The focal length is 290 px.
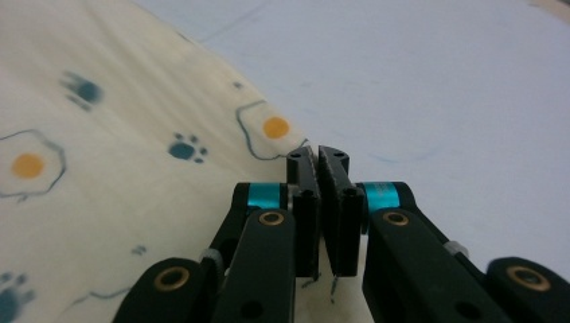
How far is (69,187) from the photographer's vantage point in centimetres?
9.7

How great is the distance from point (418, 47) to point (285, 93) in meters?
0.096

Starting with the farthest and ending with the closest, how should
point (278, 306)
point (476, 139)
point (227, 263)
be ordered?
1. point (476, 139)
2. point (227, 263)
3. point (278, 306)

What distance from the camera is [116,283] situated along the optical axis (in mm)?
86

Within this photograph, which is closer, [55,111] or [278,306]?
[278,306]

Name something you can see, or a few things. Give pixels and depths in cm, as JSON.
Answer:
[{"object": "cloth", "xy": [133, 155], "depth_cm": 10.6}]

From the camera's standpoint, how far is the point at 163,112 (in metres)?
0.118

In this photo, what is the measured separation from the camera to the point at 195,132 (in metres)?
0.113

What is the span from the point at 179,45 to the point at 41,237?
0.334 feet

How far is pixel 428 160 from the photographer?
0.483 feet

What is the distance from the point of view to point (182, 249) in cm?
9.2

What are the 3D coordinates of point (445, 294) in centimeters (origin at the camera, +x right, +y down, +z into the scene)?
(2.6, 2.2, 4.8)

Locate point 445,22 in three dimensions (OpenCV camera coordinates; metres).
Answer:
(0.110, -0.095, 0.199)

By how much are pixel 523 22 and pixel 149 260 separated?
0.915ft

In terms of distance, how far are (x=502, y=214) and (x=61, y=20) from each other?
24.8 centimetres

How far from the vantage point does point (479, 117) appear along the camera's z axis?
164mm

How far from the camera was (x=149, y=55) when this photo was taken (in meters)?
0.136

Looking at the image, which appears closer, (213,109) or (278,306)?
(278,306)
